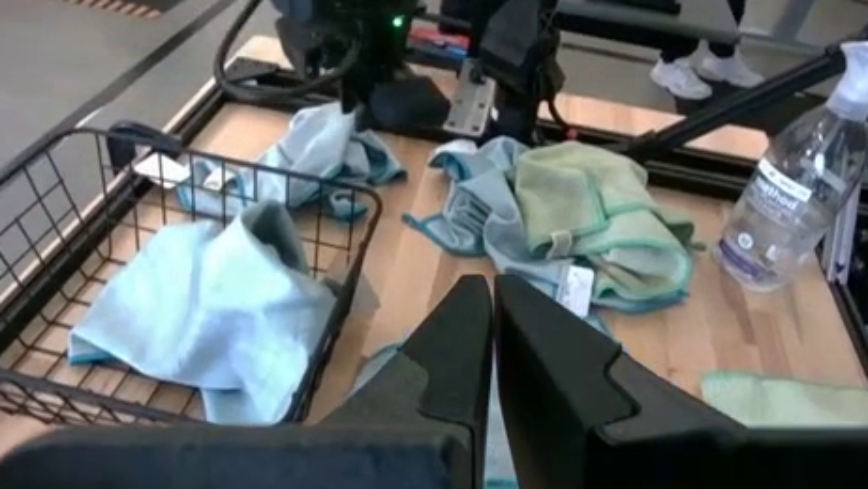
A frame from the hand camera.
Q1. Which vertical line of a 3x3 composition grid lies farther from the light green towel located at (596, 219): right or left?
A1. Left.

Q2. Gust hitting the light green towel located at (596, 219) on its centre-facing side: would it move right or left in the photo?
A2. Right.

